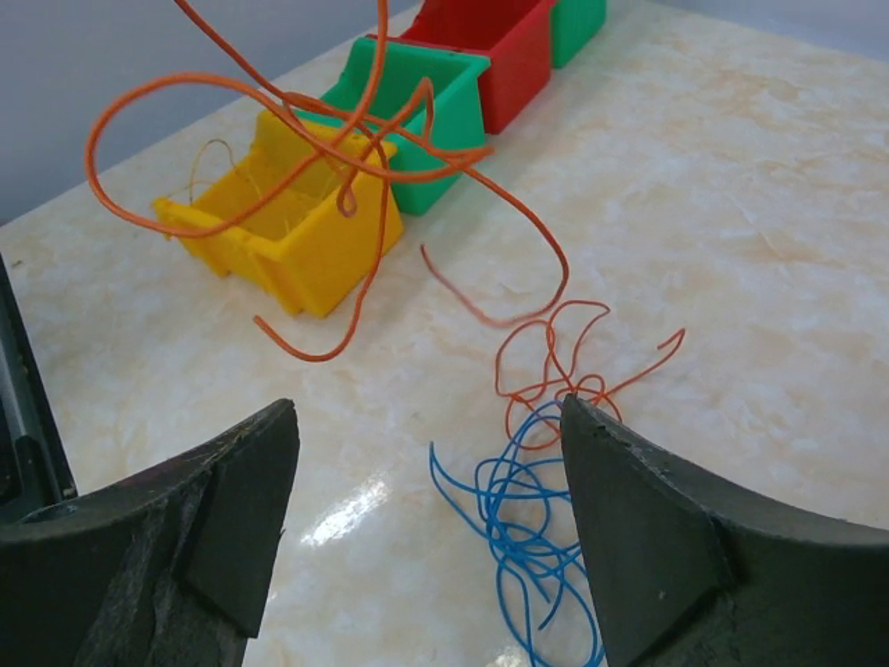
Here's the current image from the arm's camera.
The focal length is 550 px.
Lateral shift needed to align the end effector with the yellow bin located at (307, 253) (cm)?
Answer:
Just about 8.4 cm to the left.
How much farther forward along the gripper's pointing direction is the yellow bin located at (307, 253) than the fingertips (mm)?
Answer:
About 188 mm along the axis.
